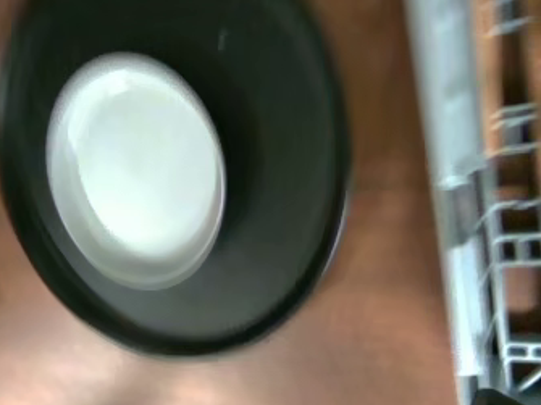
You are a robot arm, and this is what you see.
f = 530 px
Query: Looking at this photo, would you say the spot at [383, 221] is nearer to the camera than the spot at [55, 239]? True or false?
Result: True.
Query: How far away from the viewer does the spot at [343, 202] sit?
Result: 37.1 cm.
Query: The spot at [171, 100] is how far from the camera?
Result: 42.0 cm.
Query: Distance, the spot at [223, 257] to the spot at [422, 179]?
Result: 16.7 cm.
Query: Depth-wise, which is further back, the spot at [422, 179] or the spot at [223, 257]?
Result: The spot at [223, 257].
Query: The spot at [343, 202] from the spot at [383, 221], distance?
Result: 3.1 cm.
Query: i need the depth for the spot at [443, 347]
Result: 37.1 cm.
